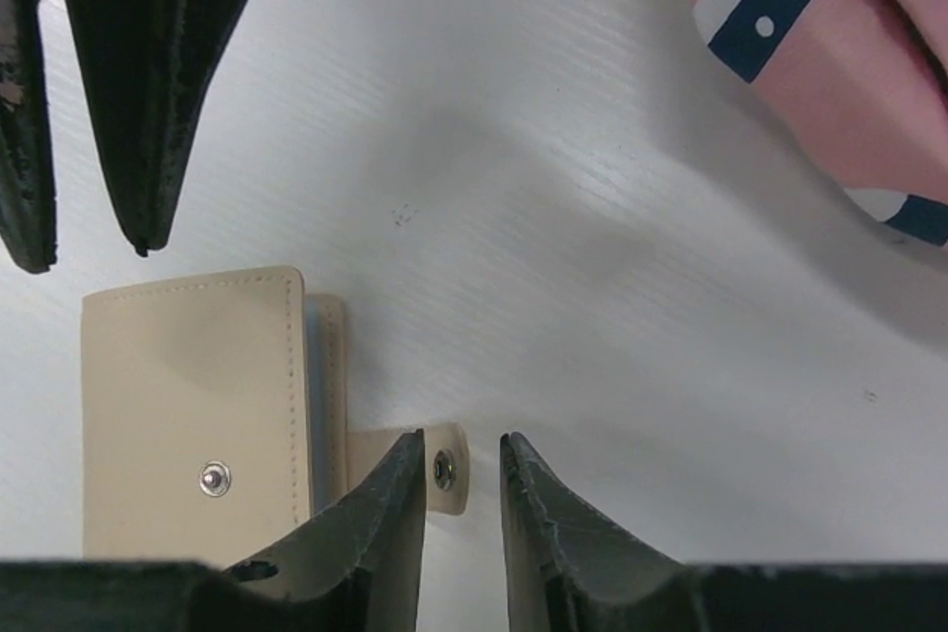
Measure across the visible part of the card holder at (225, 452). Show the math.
Real size ≈ 7.0 cm
Edge pixels: (85, 419), (346, 414)
Size in pixels = √((346 - 85)² + (419 - 414)²) = 261 px
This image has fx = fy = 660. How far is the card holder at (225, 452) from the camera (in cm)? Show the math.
Depth = focal length × real size / size in pixels = 660 × 7.0 / 261 = 17.7 cm
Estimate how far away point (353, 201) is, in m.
0.198
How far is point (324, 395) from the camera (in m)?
0.194
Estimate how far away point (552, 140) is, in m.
0.191
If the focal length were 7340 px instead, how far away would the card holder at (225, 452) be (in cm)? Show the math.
Depth = focal length × real size / size in pixels = 7340 × 7.0 / 261 = 196.9 cm
